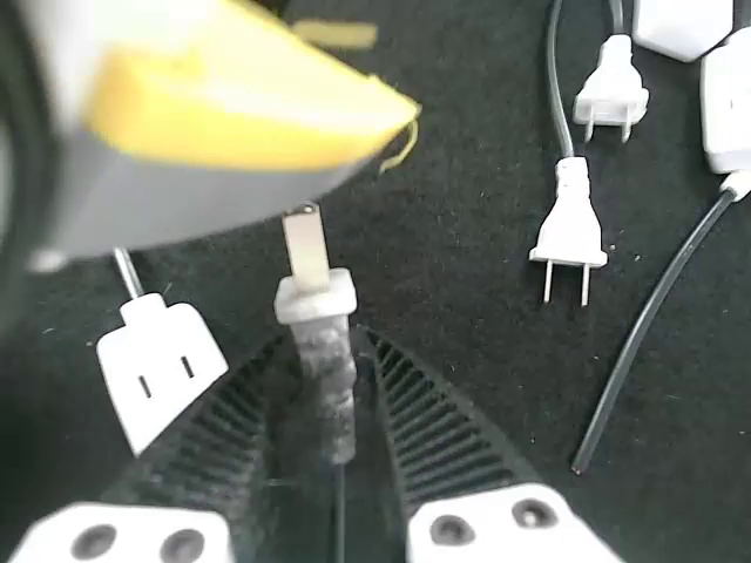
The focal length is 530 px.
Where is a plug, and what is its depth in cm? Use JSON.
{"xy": [569, 239], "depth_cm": 18.2}
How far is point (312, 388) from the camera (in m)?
0.12
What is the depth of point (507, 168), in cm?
19.8
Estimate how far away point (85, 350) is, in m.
0.16
